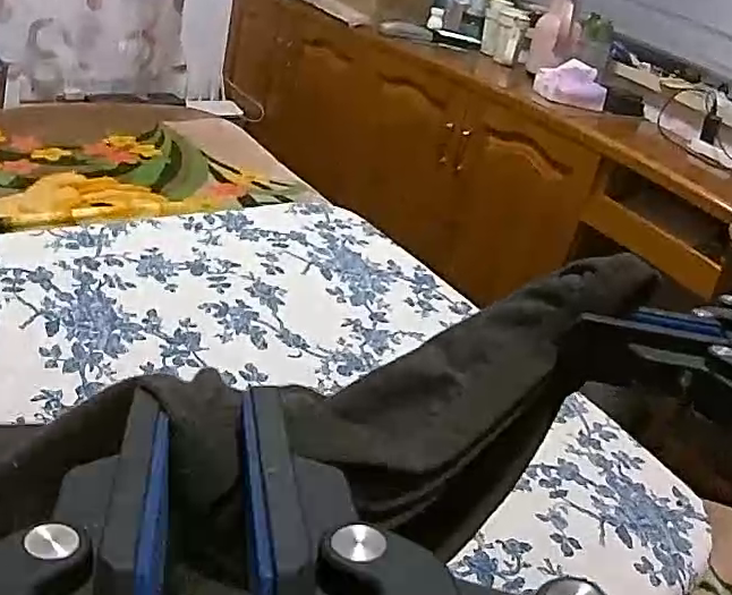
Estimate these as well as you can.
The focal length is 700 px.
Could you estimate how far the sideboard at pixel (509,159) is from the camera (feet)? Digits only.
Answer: 5.0
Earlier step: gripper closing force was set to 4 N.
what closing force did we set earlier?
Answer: 4 N
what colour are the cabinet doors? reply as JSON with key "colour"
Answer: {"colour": "brown"}
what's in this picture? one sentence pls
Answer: Two grippers are holding a dark garment over a flower-patterned surface, with a row of wooden cabinets and assorted items on top behind it.
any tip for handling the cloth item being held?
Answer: Keep a firm grip at both ends and move the grippers together so it doesn't bunch up or slip.
